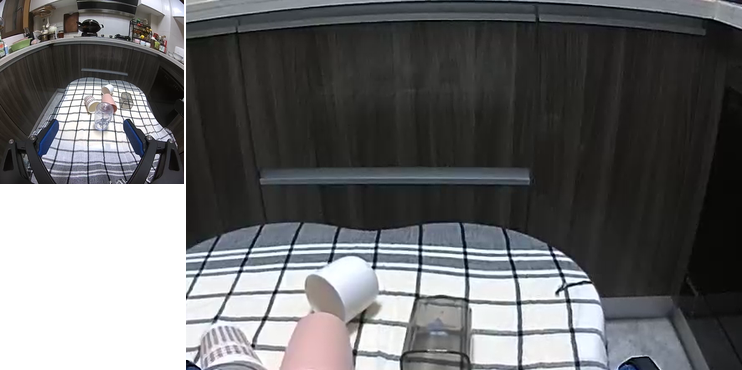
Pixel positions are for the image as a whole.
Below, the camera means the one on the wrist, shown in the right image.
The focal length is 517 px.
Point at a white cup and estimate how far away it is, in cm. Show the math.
Position in the image: (343, 288)
Edge pixels: (311, 308), (375, 273)
Size in the image = √((375 - 311)² + (308 - 273)²) = 73 px
Actual size ≈ 8.3 cm
Distance from the camera = focal length × actual size / size in the image = 517 × 8.3 / 73 = 58.8 cm
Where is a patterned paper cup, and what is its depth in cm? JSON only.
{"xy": [224, 345], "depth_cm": 45.6}
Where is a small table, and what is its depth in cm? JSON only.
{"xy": [570, 280], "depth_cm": 63.0}
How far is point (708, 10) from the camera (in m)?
0.817
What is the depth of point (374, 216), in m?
1.123
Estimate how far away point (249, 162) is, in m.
1.083
